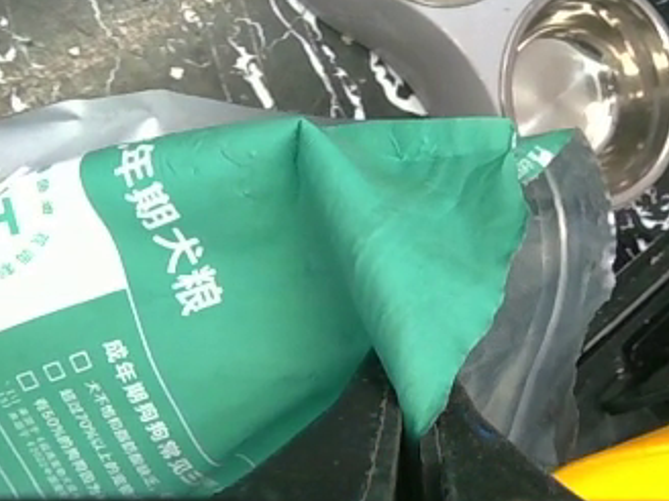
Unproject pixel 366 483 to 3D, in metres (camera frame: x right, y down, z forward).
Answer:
(0.003, 0.024, 0.082)

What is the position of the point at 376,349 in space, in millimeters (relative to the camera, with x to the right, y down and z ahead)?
(7, 16, 127)

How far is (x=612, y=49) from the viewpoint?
48.2 cm

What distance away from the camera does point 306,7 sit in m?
0.443

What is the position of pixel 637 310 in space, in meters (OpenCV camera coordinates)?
(0.214, 0.042, 0.545)

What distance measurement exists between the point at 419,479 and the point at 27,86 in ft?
1.196

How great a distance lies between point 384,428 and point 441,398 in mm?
14

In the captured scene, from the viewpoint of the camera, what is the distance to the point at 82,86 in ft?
1.332

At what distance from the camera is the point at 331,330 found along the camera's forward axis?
160 millimetres

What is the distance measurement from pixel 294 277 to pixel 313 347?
15 mm

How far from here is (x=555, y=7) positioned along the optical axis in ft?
1.483

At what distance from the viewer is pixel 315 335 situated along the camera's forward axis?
16.1 cm

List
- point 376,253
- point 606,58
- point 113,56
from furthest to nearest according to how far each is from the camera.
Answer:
point 606,58 → point 113,56 → point 376,253

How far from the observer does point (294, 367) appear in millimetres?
163

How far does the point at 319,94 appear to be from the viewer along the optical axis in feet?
1.475

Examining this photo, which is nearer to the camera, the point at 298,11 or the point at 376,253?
the point at 376,253

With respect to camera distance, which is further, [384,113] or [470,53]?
[384,113]

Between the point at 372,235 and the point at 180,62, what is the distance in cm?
30.4

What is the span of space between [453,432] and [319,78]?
1.221 feet

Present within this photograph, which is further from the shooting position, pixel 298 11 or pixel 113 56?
pixel 298 11

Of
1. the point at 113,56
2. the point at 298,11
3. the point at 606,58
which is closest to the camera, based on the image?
the point at 113,56

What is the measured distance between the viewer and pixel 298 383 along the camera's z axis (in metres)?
0.162

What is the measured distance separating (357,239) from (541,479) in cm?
6.9
